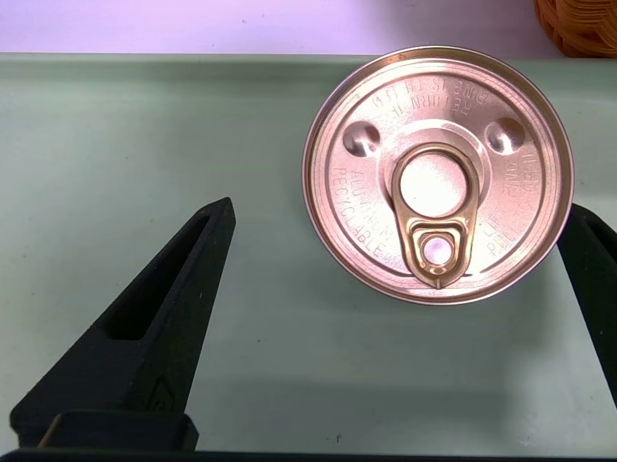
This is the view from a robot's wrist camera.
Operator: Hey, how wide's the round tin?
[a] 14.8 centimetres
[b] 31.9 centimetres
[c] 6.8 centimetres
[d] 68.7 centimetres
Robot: c
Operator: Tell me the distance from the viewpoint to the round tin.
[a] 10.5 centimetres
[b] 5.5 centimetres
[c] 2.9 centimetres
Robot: a
